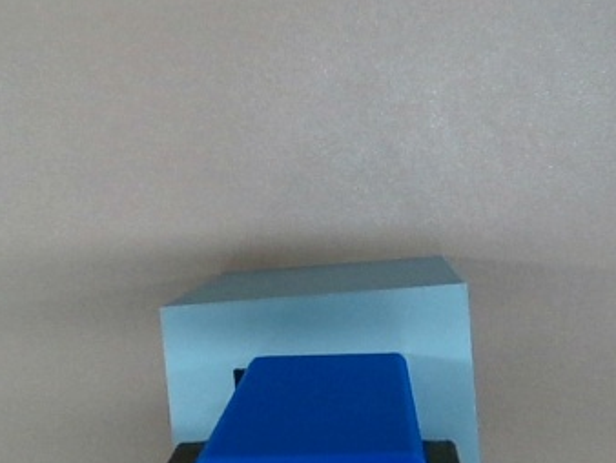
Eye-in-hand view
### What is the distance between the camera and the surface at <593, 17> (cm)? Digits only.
26.4

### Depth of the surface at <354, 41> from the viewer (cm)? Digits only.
27.4

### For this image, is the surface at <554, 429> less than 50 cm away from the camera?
yes

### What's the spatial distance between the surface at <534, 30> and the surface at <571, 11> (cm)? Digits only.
1.6

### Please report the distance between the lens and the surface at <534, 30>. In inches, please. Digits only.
10.5

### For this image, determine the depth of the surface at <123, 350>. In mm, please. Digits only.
293

